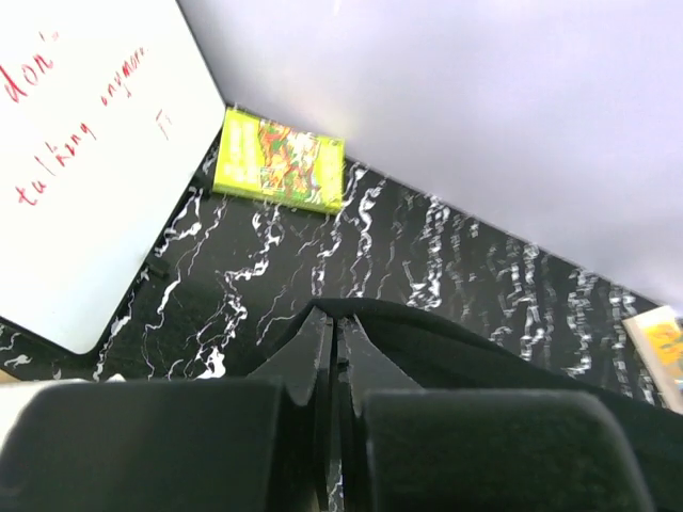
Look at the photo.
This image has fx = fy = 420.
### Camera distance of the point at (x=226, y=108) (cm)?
Approximately 66.6 centimeters.

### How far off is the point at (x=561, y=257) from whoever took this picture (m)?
0.840 meters from the camera.

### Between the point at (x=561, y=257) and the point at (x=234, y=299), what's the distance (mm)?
655 millimeters

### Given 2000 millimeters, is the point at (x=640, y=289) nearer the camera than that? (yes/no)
Yes.

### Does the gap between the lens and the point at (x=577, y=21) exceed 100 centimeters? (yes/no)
No.

